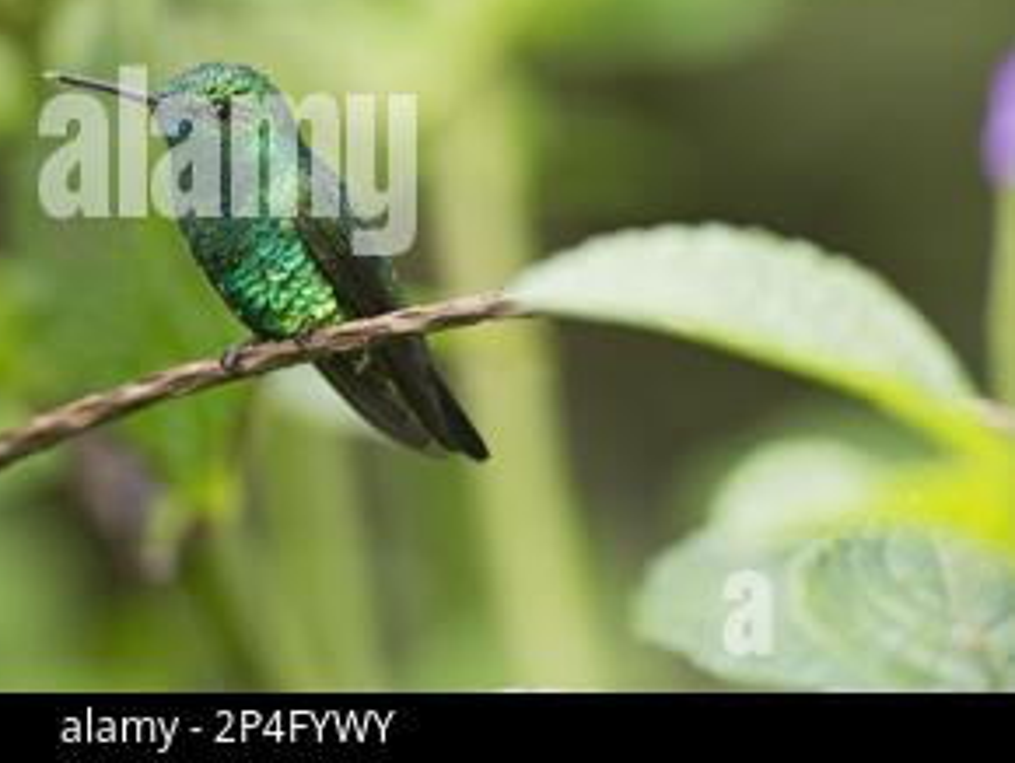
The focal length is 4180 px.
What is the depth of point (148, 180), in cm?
58.1
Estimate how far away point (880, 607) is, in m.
0.514
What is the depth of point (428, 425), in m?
0.541
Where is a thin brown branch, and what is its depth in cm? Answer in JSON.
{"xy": [57, 435], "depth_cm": 50.6}
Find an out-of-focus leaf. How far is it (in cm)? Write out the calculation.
Pixel: (761, 313)
Opposite edges: (558, 253), (964, 376)
Span in the image = √((964 − 558)² + (376 − 253)²) = 424 px
Real span ≈ 4.9 cm
Depth = focal length × real span ÷ span in the image = 4180 × 4.9 ÷ 424 = 48.3 cm
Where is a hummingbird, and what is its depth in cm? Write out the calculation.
Pixel: (292, 246)
Opposite edges: (169, 82), (446, 453)
Span in the image = √((446 − 169)² + (453 − 82)²) = 463 px
Real span ≈ 5.9 cm
Depth = focal length × real span ÷ span in the image = 4180 × 5.9 ÷ 463 = 53.3 cm
